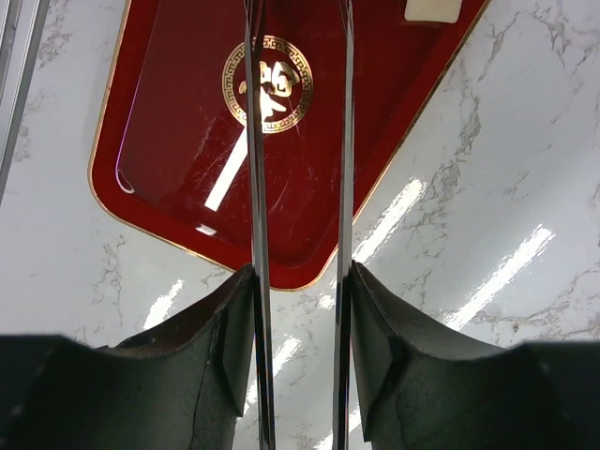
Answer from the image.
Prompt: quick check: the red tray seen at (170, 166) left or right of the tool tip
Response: left

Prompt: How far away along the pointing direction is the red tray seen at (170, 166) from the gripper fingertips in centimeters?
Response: 10.9cm

